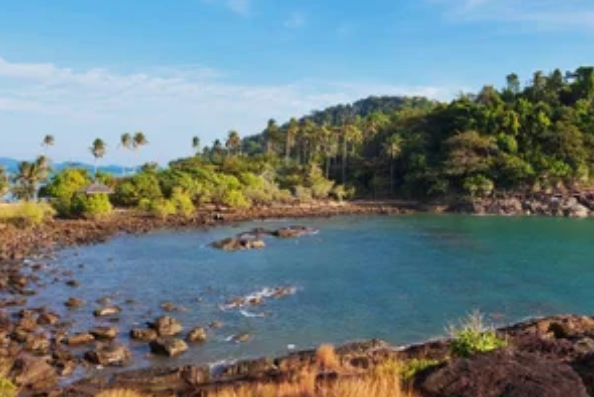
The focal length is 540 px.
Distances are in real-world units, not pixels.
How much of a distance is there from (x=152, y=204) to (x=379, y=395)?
7545 cm

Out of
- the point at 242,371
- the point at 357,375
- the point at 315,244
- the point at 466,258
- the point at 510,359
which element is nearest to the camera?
the point at 510,359

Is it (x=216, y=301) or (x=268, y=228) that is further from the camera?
(x=268, y=228)

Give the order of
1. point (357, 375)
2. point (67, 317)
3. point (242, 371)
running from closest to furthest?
1. point (357, 375)
2. point (242, 371)
3. point (67, 317)

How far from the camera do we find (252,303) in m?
31.6

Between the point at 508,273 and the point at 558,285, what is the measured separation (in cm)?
471

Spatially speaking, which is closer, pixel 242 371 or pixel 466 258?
pixel 242 371

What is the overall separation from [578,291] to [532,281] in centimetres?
366

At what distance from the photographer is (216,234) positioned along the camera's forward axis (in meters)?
62.8

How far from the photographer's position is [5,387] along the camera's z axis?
49.7 ft

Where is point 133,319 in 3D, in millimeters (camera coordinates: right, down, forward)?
(-8019, 6257, 29143)

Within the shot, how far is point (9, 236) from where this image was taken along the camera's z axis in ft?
189

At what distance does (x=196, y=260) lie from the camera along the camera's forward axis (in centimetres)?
4603

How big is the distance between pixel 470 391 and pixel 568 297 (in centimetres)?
2533

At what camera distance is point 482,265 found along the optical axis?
1592 inches

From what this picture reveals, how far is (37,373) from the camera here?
21.2 meters

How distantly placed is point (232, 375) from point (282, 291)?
47.7 feet

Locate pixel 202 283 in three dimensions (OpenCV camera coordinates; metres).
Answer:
(-5.96, 5.74, 37.35)

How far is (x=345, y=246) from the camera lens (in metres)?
52.0

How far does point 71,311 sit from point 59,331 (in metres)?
4.05

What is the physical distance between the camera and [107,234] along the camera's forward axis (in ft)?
205

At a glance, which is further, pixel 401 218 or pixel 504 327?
pixel 401 218

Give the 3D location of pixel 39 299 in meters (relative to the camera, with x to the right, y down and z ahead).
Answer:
(-14.47, 5.95, 33.99)
